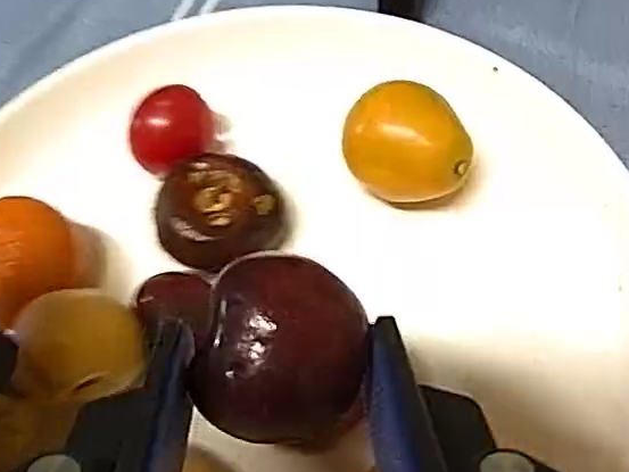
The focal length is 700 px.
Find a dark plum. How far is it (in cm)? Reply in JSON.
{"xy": [282, 348], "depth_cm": 10.6}
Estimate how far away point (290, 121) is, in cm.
24.8
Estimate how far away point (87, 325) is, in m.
0.182
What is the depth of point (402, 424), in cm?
8.7
